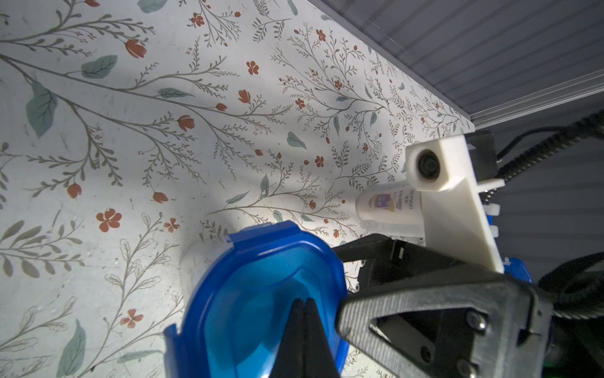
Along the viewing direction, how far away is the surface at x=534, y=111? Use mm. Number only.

587

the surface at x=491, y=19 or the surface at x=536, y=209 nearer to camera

surface at x=491, y=19

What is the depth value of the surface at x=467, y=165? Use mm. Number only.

119

